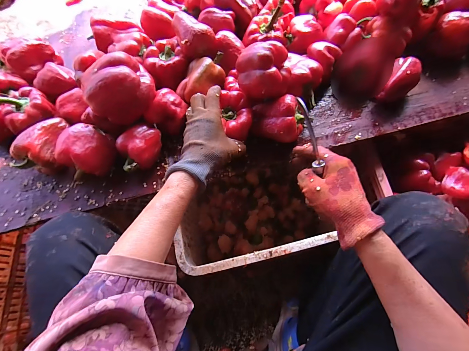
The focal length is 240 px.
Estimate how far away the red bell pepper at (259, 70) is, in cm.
37.7
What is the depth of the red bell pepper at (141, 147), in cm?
41.1
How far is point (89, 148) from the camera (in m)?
0.36
